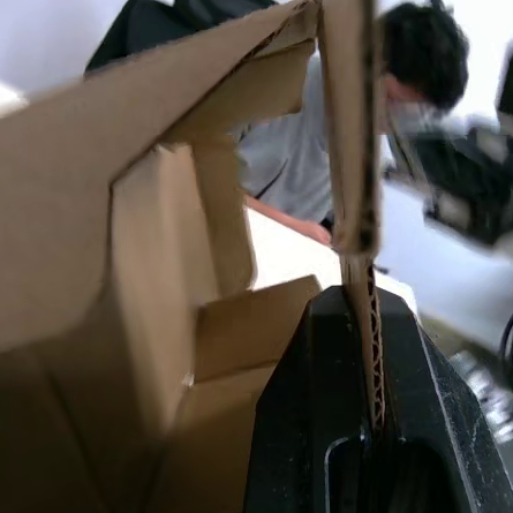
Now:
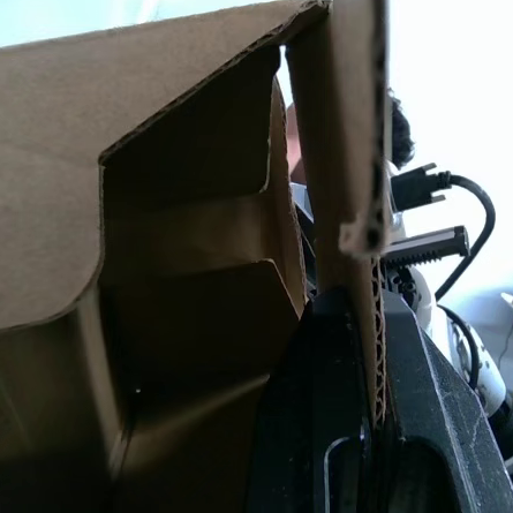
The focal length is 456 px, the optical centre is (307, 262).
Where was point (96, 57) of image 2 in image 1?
moved
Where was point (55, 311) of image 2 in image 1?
on the gripper
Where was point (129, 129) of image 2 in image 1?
on the gripper
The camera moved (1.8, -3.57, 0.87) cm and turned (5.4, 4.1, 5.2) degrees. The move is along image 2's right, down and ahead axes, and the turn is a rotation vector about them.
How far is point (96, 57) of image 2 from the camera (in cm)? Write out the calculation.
Same point in image 1: it moved, so can't triangulate
Depth by eye ≈ 5.9 cm
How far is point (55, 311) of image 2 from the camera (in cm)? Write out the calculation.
Same point in image 1: it moves with the camera, so can't triangulate
Depth by eye ≈ 4.9 cm
